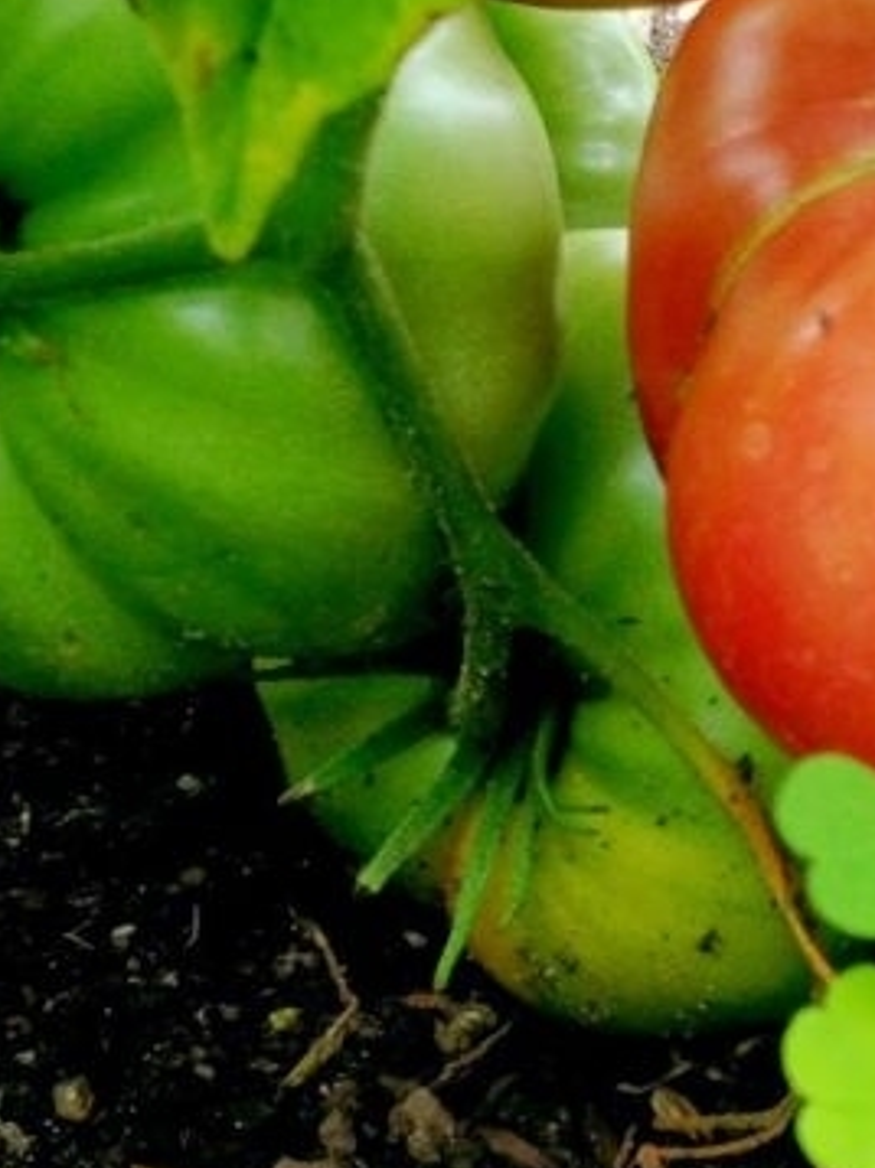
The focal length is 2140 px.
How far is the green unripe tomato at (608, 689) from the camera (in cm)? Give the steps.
Endpoints: (568, 230), (800, 1002)
Real span ≈ 9.0 cm
Apparent span = sqrt((800 - 568)^2 + (1002 - 230)^2) = 806 px
Distance from the camera = focal length * real span / apparent span = 2140 * 9.0 / 806 = 23.9 cm
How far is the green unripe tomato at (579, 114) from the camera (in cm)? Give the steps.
Endpoints: (551, 9), (621, 228)
Real span ≈ 2.9 cm
Apparent span = sqrt((621 - 551)^2 + (228 - 9)^2) = 230 px
Distance from the camera = focal length * real span / apparent span = 2140 * 2.9 / 230 = 27.0 cm
